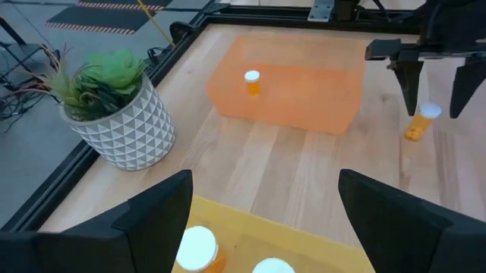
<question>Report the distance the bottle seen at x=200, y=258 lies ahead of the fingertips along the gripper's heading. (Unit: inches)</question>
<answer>around 3.8 inches</answer>
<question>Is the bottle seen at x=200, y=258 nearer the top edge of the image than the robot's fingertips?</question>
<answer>no</answer>
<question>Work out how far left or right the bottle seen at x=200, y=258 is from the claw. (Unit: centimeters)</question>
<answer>5.6 centimeters left</answer>
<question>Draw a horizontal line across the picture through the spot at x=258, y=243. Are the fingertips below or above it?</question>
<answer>above</answer>
